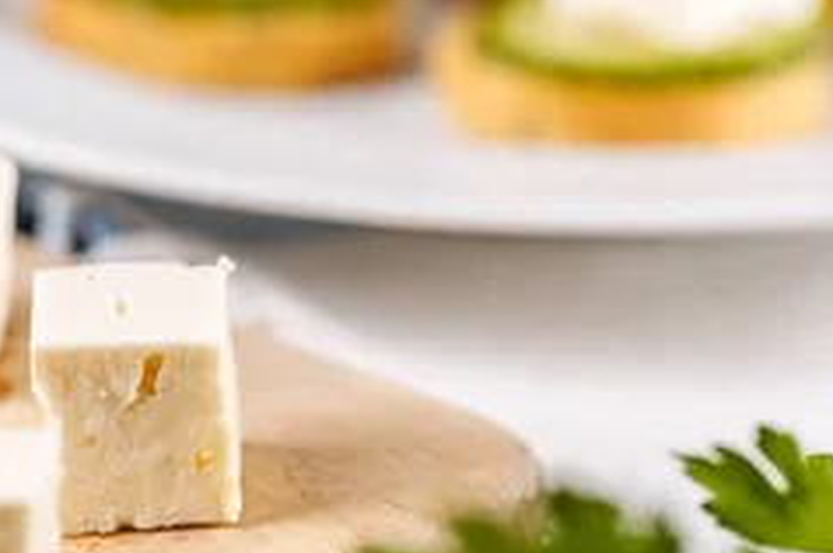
<question>Teleop here, how wide is the white cheese cube located at (138, 393) so I can set the jaws? (Unit: cm) Leave out the unit.</question>
<answer>1.7</answer>
<question>Is the green cucumber piece located at (628, 50) or is the white cheese cube located at (138, 393) the farther one from the camera?</question>
<answer>green cucumber piece</answer>
<question>How long is the green cucumber piece located at (628, 50) in actual size? (Unit: cm) Leave out the unit.</question>
<answer>3.6</answer>
<question>Depth estimate for the canape appetizer located at (656, 12), please. (Unit: cm) Leave out the unit.</question>
<answer>57.3</answer>
